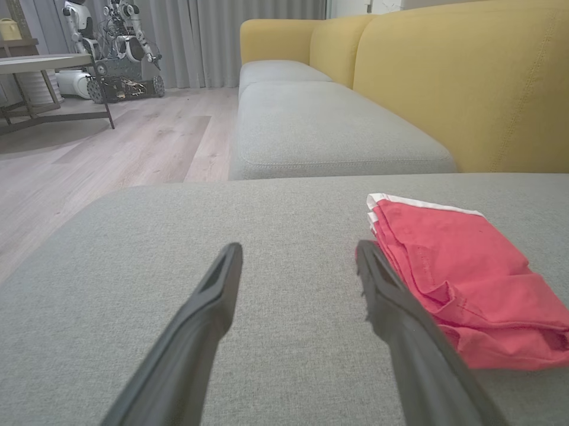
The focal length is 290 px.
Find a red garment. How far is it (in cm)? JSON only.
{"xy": [509, 326], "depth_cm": 19.2}
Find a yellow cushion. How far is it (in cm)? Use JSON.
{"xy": [507, 73], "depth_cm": 60.5}
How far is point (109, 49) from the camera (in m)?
2.779
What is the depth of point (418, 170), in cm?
68.8
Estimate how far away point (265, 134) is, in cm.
73.7
